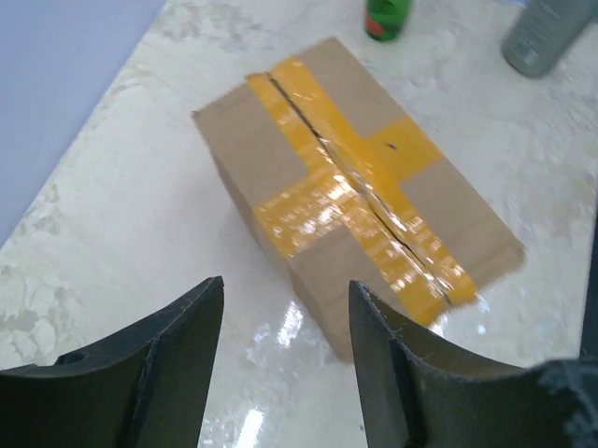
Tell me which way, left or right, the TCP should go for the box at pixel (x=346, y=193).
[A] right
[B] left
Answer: A
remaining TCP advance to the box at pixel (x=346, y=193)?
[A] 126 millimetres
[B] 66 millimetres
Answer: A
